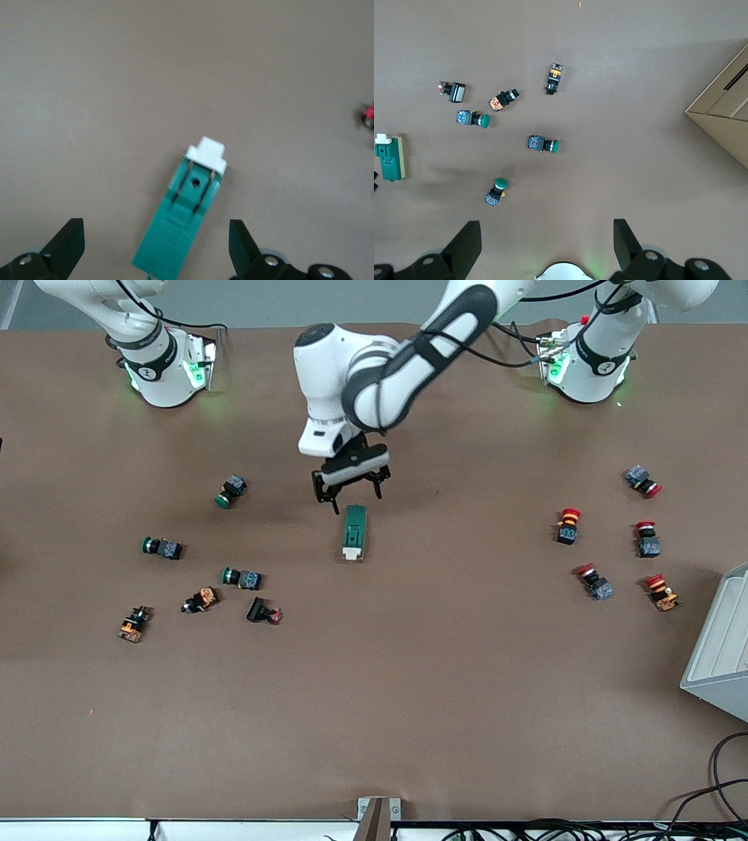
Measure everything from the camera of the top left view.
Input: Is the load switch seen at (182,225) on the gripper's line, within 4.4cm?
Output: Yes
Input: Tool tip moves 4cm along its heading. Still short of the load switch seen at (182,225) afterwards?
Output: Yes
